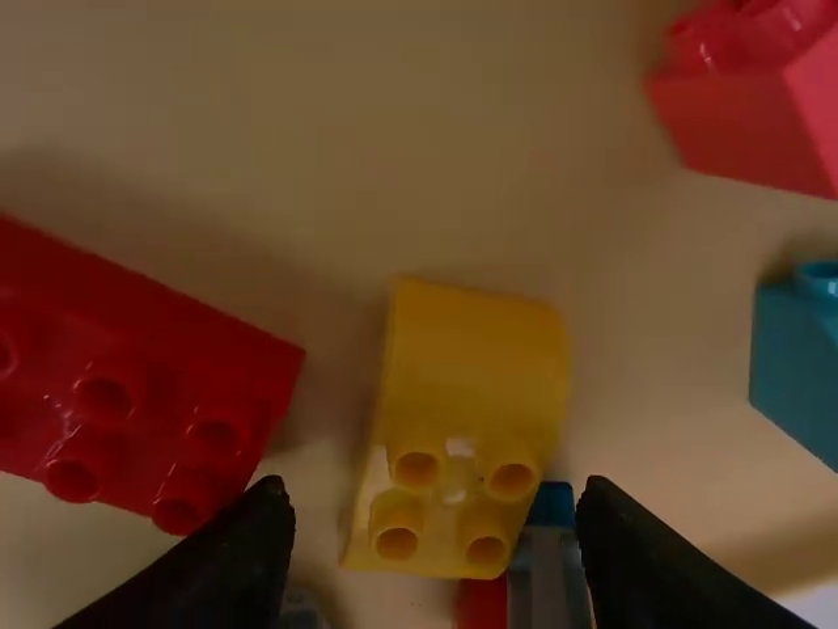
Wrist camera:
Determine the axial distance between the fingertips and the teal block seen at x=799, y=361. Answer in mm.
~14 mm
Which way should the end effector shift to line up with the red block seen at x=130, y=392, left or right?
left
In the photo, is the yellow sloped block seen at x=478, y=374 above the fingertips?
yes
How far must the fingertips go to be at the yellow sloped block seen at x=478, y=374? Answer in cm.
~2.9 cm
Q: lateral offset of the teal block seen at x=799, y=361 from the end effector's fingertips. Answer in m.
right 0.070 m
